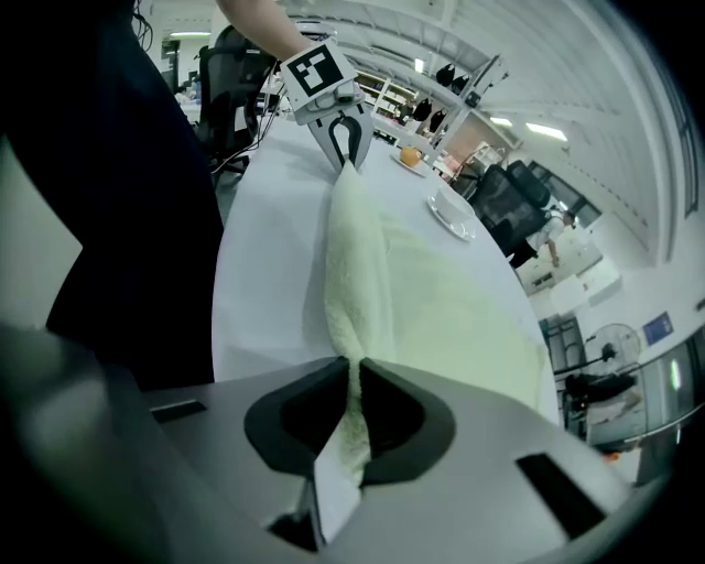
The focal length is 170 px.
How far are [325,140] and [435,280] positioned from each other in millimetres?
266

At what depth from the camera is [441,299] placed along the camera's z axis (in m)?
0.211

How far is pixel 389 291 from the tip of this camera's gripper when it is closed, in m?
0.080

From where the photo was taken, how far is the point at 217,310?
11.9 centimetres

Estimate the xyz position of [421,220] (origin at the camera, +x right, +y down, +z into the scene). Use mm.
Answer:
(134, -117, 309)

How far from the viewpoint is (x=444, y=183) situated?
55.8 cm

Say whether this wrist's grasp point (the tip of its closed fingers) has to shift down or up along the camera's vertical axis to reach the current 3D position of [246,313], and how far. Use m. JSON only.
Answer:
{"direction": "up", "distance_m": 0.023}

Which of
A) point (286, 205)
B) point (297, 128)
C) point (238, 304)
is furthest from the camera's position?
point (297, 128)

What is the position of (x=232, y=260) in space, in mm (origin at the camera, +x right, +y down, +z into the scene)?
(-122, -19, 145)

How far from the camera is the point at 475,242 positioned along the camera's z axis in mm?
367

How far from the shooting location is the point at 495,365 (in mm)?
193

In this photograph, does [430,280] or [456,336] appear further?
[430,280]

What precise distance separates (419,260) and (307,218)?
0.541ft

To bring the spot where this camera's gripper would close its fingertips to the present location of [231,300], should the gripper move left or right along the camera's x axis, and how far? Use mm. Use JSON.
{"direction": "left", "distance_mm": 102}

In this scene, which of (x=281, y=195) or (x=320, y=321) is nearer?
(x=320, y=321)

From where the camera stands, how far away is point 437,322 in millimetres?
182

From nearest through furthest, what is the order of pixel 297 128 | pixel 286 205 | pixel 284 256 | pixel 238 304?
1. pixel 238 304
2. pixel 284 256
3. pixel 286 205
4. pixel 297 128

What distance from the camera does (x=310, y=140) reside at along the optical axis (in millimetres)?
352

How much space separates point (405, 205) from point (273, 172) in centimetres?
25.7

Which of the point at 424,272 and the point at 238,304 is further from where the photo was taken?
the point at 424,272

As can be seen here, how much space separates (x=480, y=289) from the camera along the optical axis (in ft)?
0.882

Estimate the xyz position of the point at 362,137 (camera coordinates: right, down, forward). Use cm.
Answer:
(1.3, -21.6, 20.7)

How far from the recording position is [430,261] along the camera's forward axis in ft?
0.788

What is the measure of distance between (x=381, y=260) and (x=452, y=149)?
6.342m

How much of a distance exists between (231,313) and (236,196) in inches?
6.47

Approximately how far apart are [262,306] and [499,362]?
33.9cm

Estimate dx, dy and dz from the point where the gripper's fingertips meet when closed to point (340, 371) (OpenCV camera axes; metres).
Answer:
(0.000, -0.001, -0.020)
